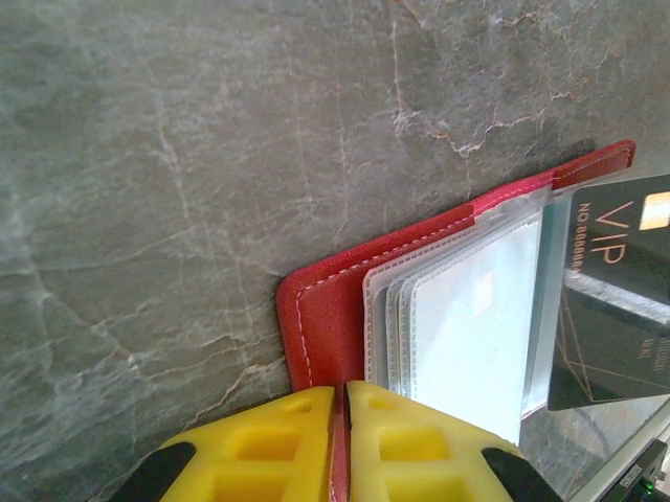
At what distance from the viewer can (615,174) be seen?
5.18 inches

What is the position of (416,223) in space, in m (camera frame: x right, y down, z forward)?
(0.021, -0.007, 0.101)

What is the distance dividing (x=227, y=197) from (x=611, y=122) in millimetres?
162

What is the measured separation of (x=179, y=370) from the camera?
7.3 centimetres

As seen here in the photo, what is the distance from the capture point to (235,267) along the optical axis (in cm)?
7.4

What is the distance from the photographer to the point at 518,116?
119 mm

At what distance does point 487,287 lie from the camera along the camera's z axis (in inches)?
4.22

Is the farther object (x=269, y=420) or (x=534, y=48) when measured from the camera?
(x=534, y=48)

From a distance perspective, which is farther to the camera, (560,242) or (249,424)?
(560,242)

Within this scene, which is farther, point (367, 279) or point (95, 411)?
point (367, 279)

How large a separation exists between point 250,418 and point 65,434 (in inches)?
1.14

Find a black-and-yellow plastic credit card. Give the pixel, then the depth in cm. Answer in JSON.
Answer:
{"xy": [612, 303], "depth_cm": 13.1}

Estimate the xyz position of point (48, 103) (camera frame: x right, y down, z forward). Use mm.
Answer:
(-36, -19, 52)

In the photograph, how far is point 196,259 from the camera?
7.0cm

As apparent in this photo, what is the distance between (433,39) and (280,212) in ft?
0.17

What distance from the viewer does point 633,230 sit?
12.0cm

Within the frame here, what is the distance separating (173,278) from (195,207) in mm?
12

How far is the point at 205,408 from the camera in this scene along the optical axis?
78mm
